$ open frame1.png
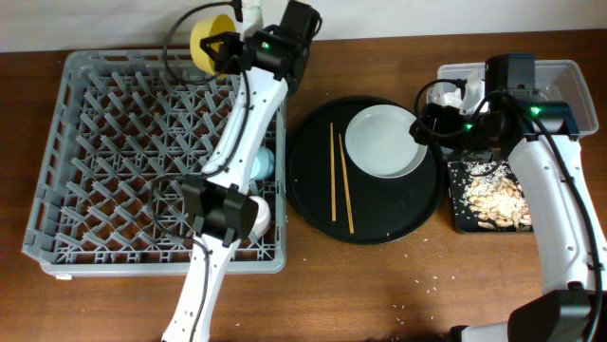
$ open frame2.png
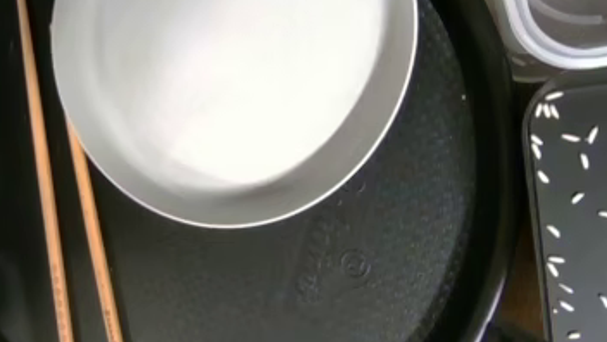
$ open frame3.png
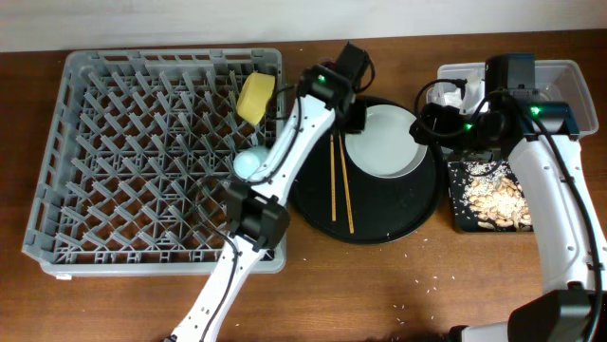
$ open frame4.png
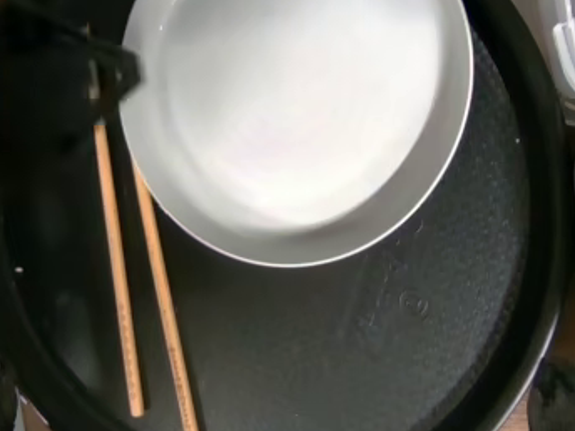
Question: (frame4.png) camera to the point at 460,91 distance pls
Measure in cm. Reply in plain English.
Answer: The point at 460,91 appears at a camera distance of 25.9 centimetres.

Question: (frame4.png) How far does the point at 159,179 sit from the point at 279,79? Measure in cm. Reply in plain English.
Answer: Measured point to point, the point at 279,79 and the point at 159,179 are 8.7 centimetres apart.

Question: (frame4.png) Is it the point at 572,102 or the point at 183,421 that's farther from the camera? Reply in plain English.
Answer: As for the point at 572,102 and the point at 183,421, the farther away is the point at 183,421.

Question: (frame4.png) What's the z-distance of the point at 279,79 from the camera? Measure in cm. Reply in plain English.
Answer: From the lens, the point at 279,79 is about 29.0 centimetres away.

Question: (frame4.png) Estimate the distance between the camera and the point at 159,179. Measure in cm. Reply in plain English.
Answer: The point at 159,179 sits 30.0 centimetres from the camera.

